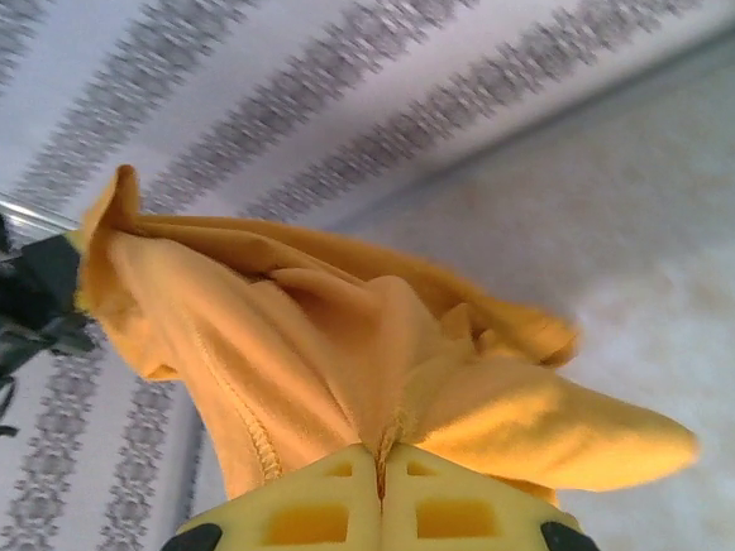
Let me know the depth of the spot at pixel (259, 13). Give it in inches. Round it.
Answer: Estimated at 19 inches.
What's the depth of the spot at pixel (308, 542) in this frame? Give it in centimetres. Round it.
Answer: Roughly 7 centimetres.
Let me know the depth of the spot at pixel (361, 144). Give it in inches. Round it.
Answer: The camera is 25 inches from the spot at pixel (361, 144).
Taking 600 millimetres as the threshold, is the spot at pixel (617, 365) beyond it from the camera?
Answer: nope
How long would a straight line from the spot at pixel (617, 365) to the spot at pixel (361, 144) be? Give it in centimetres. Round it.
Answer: Somewhere around 40 centimetres.
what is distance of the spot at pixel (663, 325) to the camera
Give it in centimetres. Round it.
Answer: It's about 41 centimetres away.
